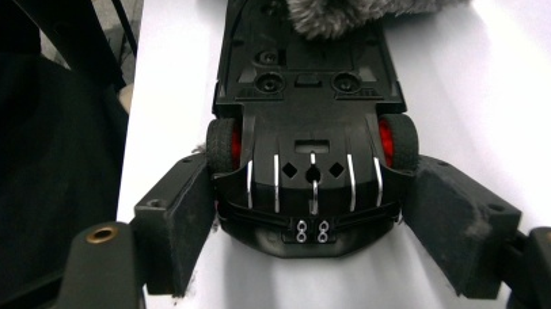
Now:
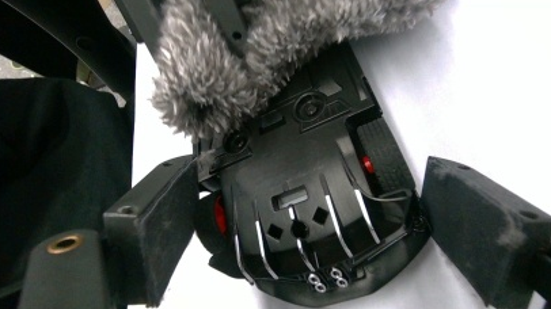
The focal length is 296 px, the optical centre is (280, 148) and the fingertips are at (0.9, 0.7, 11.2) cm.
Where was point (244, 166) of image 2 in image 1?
[273, 106]
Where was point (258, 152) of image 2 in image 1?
[290, 100]
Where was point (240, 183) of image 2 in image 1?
[266, 119]
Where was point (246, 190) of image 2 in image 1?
[270, 126]
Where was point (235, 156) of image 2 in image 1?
[265, 95]
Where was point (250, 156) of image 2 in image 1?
[280, 100]
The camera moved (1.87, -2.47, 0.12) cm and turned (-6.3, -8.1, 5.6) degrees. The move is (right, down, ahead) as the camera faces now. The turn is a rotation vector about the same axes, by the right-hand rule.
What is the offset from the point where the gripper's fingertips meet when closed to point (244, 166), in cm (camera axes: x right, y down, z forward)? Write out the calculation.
In image 1: (273, 106)
Lens distortion: small
Without the rotation = (273, 106) rotated by (6.3, 8.1, -5.6) degrees = (309, 71)
Shift in y = 71 - 166 = -95 px
Pixels from centre = 71 - 148 = -77 px
Depth = (focal length * move down - pixels from centre * move ahead) / shift = (296 * (-2.47) - (-77) * 0.12) / (-95) = (-731.12 - (-9.24)) / (-95) = -721.88 / (-95) = 7.6 cm
Right of the camera = (x - centre x) * depth / focal length = (244 - 280) * 7.6 / 296 = -0.9 cm
Down from the camera = (y - centre y) * depth / focal length = (166 - 148) * 7.6 / 296 = 0.5 cm
From the fingertips = (right, down, depth) - fingertips = (-0.9, 0.5, 7.6) - (0.9, 0.7, 11.2) = (-1.8, -0.2, -3.6) cm
Would closing now pinch that exact spot? maybe
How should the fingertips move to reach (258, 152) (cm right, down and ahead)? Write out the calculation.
In image 1: (290, 100)
Lens distortion: small
Without the rotation = (290, 100) rotated by (6.3, 8.1, -5.6) degrees = (327, 62)
Shift in y = 62 - 152 = -90 px
Pixels from centre = 62 - 148 = -86 px
Depth = (focal length * move down - pixels from centre * move ahead) / shift = (296 * (-2.47) - (-86) * 0.12) / (-90) = (-731.12 - (-10.32)) / (-90) = -720.8 / (-90) = 8.0 cm
Right of the camera = (x - centre x) * depth / focal length = (258 - 280) * 8.0 / 296 = -0.6 cm
Down from the camera = (y - centre y) * depth / focal length = (152 - 148) * 8.0 / 296 = 0.1 cm
From the fingertips = (right, down, depth) - fingertips = (-0.6, 0.1, 8.0) - (0.9, 0.7, 11.2) = (-1.5, -0.6, -3.2) cm
Would closing now pinch that exact spot? maybe
